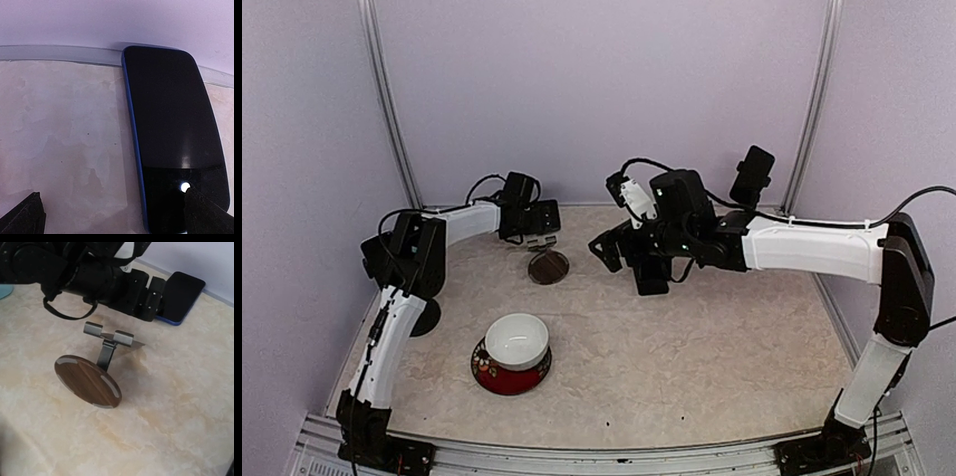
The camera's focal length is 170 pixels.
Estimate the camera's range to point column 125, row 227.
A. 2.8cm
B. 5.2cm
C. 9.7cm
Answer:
C. 9.7cm
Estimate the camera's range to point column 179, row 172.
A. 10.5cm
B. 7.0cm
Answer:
A. 10.5cm
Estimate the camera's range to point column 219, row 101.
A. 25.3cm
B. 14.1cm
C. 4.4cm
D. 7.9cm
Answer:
B. 14.1cm
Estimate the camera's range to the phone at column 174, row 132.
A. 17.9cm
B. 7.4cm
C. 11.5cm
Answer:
C. 11.5cm
